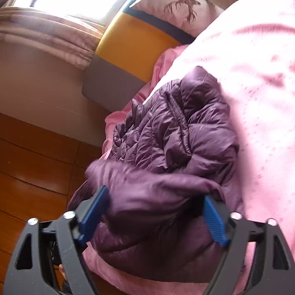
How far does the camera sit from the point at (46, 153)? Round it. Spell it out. one hundred thirty-one centimetres
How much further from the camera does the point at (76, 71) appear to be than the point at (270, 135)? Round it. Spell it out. ninety-eight centimetres
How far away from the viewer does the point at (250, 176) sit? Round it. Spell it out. ten centimetres
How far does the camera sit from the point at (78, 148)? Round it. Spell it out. one hundred sixty-seven centimetres
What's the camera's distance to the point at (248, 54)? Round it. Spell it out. twelve centimetres
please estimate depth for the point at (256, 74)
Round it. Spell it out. eleven centimetres
